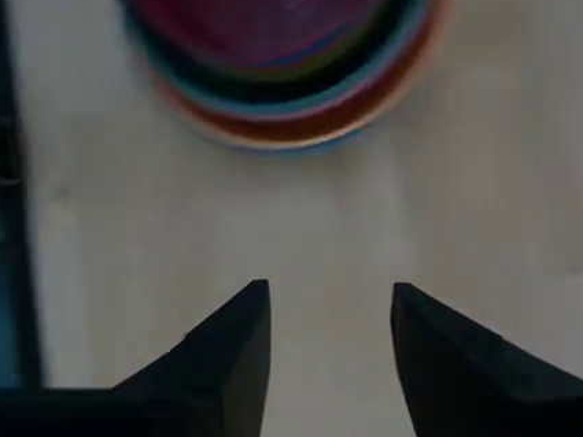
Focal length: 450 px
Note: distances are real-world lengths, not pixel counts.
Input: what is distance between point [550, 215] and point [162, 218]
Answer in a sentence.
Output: A straight line from point [550, 215] to point [162, 218] would be 9.9 inches long.
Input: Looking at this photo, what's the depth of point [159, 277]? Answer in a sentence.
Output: The camera depth at point [159, 277] is 11.6 inches.
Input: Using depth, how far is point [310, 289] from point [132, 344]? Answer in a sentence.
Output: The distance from point [310, 289] to point [132, 344] is 4.9 inches.
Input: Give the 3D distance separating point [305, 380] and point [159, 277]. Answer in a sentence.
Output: The 3D distance between point [305, 380] and point [159, 277] comes to 4.6 inches.
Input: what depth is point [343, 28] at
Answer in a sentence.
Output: Point [343, 28] is at a depth of 9.8 inches.
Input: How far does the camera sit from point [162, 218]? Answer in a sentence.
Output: Point [162, 218] lies at roughly 11.7 inches from the camera.
